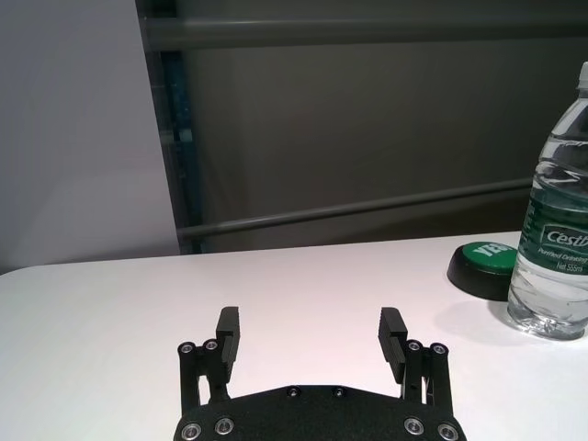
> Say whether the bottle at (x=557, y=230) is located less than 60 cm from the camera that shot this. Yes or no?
yes
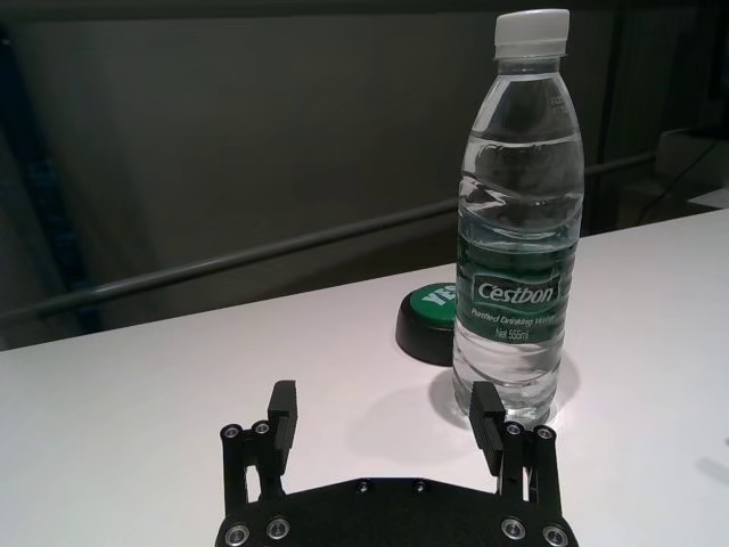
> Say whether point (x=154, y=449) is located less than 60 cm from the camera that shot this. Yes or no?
yes
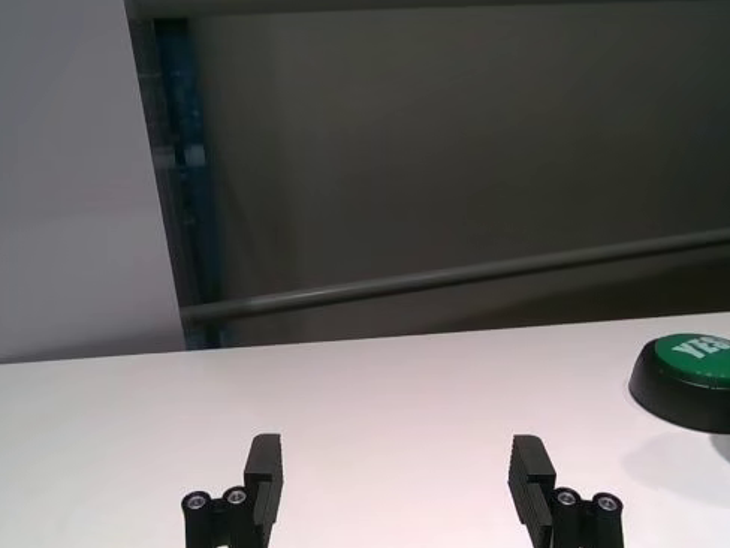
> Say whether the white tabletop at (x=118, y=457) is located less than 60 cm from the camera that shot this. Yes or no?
yes
